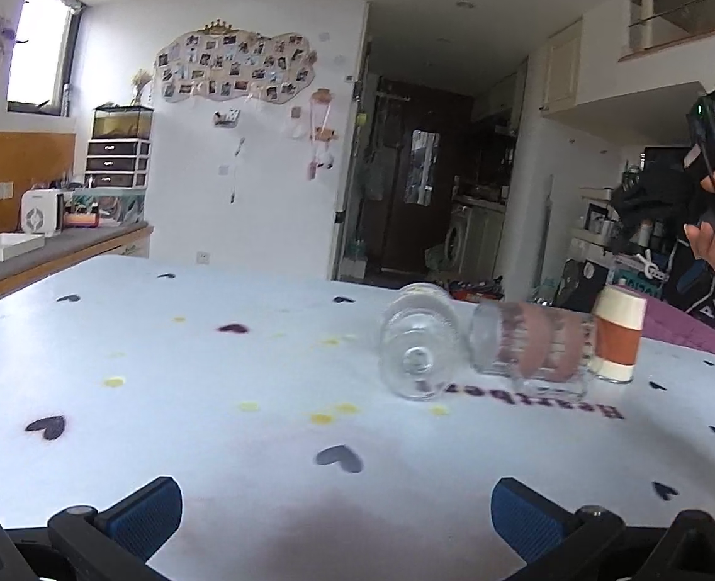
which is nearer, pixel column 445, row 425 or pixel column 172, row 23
Pixel column 445, row 425
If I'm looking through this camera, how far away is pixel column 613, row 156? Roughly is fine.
2.3 m
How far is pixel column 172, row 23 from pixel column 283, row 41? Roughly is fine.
0.7 m
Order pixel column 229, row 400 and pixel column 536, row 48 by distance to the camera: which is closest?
Pixel column 229, row 400
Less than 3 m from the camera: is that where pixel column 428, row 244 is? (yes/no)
No
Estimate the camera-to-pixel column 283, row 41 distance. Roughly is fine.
2.3 m
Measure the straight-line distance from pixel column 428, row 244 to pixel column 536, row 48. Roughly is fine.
2.4 m
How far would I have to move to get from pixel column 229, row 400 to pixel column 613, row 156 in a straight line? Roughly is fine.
2.7 m
